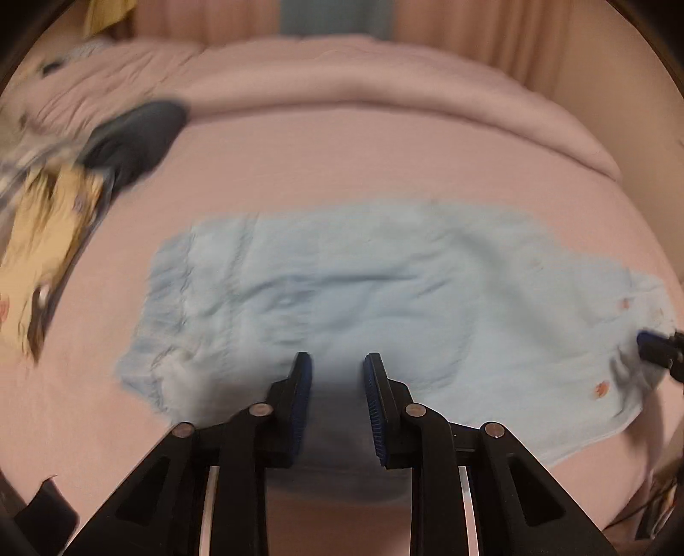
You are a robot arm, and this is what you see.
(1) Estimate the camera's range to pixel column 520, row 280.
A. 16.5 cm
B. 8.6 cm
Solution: A. 16.5 cm
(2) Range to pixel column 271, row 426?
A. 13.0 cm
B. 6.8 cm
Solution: B. 6.8 cm
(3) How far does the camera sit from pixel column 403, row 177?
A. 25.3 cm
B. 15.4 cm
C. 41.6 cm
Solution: A. 25.3 cm
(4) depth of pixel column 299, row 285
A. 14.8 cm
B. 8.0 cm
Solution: A. 14.8 cm
